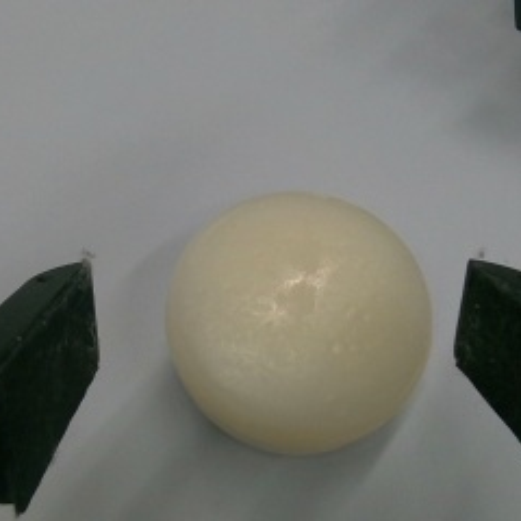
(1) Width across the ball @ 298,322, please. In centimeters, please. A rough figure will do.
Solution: 7 centimeters, roughly.
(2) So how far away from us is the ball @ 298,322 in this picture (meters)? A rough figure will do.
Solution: 0.11 meters from the camera.
